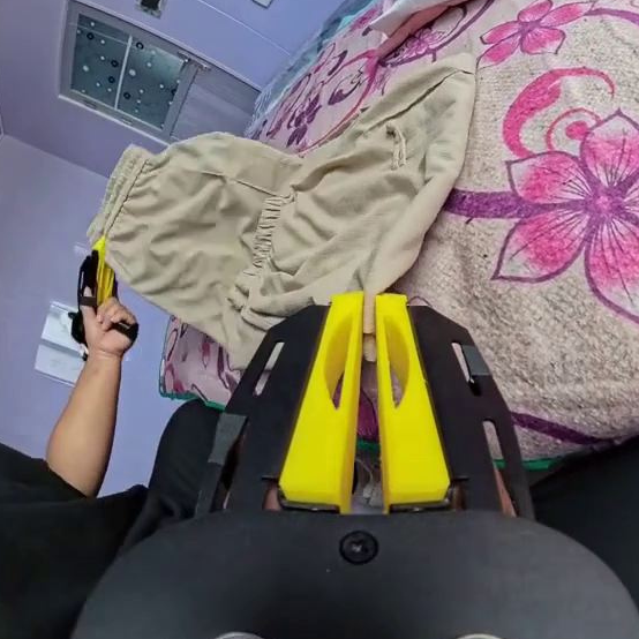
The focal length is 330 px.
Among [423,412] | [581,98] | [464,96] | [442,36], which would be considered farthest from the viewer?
[442,36]

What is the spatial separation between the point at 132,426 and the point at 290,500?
2699 mm

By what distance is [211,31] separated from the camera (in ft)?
3.676

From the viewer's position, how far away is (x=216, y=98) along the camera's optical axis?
5.006 ft

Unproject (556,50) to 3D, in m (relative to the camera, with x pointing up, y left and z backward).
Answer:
(0.197, -0.166, -0.143)

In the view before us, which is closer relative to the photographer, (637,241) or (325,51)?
(637,241)

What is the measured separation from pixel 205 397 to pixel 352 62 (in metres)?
0.687

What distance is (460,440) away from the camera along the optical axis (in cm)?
6.6

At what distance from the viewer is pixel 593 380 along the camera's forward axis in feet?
0.346

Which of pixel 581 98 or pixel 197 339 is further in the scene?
pixel 197 339

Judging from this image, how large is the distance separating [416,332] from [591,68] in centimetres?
21.8

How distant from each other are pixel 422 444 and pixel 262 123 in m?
1.200

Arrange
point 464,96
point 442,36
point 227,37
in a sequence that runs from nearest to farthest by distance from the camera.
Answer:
1. point 464,96
2. point 442,36
3. point 227,37

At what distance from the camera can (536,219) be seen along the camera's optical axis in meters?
0.139

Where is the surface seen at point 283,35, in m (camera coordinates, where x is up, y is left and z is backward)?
(1.256, 0.211, -1.121)

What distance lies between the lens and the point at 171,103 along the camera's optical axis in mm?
1579

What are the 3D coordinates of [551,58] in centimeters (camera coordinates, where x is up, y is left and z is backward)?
(18.8, -16.1, -14.6)

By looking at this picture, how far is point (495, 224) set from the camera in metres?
0.160

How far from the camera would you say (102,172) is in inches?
86.67

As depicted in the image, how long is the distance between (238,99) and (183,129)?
491 mm

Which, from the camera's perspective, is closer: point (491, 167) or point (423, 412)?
point (423, 412)

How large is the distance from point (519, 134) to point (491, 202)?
0.056 meters

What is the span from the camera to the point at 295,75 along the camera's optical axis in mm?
967
